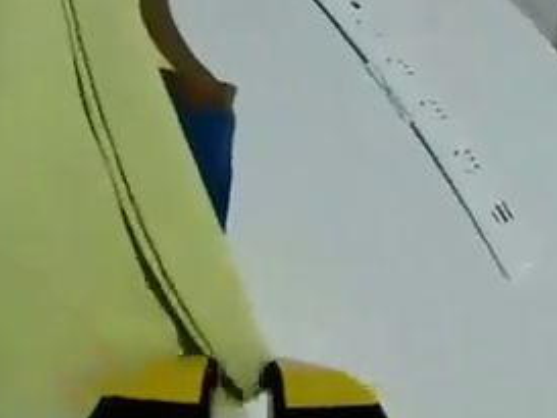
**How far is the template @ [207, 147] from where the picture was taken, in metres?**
~0.171 m

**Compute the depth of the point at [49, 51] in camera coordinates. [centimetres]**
~15.5 cm

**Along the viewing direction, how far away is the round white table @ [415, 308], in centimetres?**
~18.7 cm

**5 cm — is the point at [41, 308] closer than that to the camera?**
no

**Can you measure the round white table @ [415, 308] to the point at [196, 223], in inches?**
~4.3 in

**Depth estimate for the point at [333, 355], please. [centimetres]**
~15.7 cm

